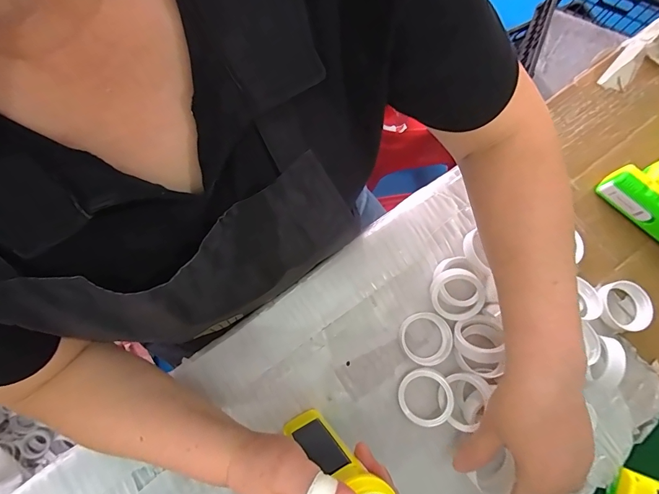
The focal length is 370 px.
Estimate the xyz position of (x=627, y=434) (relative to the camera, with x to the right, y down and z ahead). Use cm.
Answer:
(30.0, 19.0, 38.3)

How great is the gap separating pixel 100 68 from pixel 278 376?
31.0cm

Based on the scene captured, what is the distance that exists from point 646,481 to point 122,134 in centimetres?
52.2

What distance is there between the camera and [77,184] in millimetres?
168

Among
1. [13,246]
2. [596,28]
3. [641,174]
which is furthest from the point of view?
[596,28]

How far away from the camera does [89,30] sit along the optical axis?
0.150 metres

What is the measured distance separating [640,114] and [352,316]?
0.437 meters

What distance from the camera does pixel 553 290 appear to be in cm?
27.8

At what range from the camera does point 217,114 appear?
0.186 m

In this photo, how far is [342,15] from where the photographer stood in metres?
0.193

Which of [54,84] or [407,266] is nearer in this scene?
[54,84]

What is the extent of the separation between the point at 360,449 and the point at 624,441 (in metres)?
0.291

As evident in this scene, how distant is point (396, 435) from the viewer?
38.0cm

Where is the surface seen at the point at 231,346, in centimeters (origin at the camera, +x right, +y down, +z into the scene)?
(-10.3, 10.5, 38.5)

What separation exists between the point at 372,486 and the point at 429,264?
0.237 meters

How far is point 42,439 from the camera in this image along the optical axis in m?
0.783

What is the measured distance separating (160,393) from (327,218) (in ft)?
0.691

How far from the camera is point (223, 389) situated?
0.375 meters

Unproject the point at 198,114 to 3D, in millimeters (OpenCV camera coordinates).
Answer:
(-68, -69, 191)

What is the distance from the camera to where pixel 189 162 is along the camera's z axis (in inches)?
8.21

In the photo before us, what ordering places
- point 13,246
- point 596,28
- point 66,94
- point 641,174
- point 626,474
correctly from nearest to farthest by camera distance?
point 66,94 → point 13,246 → point 626,474 → point 641,174 → point 596,28

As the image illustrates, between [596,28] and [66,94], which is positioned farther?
[596,28]

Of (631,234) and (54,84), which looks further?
(631,234)
